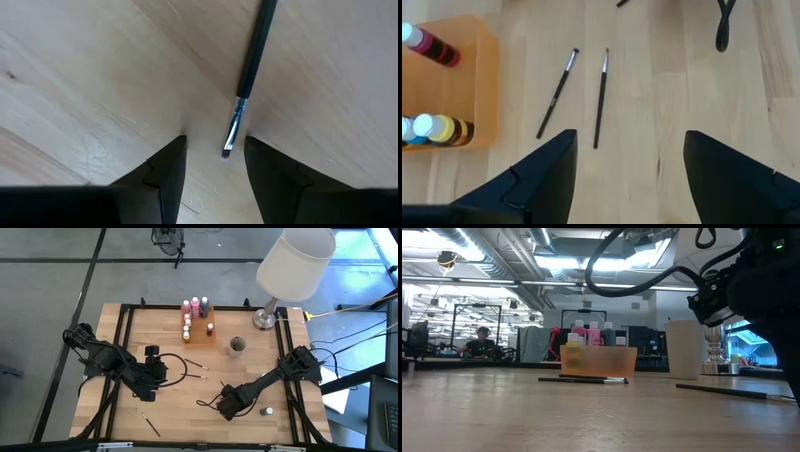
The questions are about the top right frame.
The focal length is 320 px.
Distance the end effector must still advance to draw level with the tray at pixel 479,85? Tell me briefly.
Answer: The tray at pixel 479,85 is 29.9 cm ahead.
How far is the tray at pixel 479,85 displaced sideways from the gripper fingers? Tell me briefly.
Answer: From here, 17.0 cm to the left.
